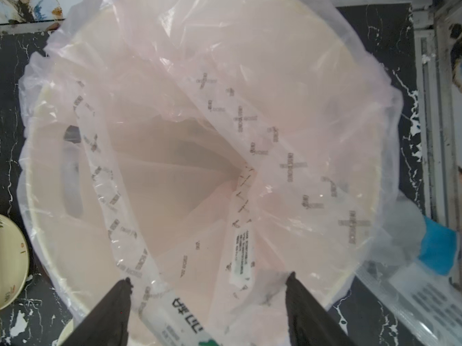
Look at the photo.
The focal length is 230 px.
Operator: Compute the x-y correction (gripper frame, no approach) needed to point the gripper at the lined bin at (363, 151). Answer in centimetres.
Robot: Right: 7.5 centimetres, then up: 4.1 centimetres.
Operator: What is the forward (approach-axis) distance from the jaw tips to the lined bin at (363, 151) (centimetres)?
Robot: About 4.1 centimetres.
